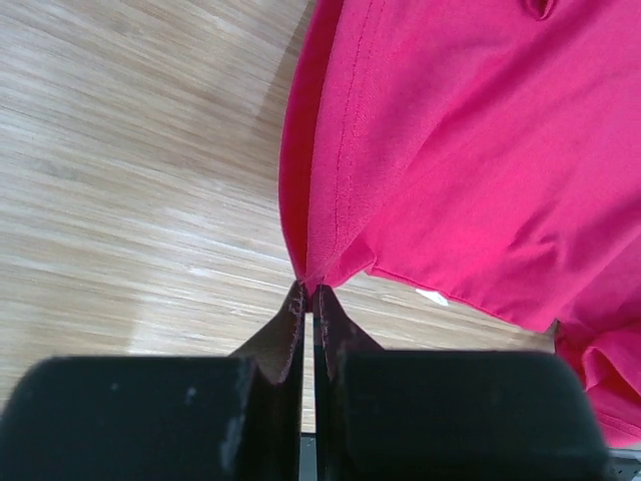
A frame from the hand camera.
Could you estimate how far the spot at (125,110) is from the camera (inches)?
about 6.8 inches

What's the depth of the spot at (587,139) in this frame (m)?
about 0.257 meters

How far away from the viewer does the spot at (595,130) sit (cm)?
about 25.6 centimeters

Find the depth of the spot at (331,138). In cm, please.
about 18.9 centimeters

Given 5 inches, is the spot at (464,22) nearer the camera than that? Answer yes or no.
no

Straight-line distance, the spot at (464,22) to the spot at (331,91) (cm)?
about 8.0 centimeters

